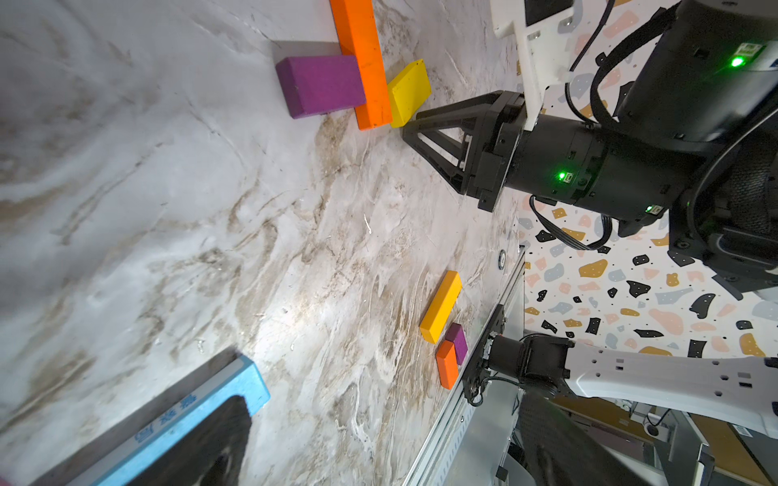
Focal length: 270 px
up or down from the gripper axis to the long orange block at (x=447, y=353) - Down.
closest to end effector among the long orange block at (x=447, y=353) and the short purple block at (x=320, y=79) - The short purple block.
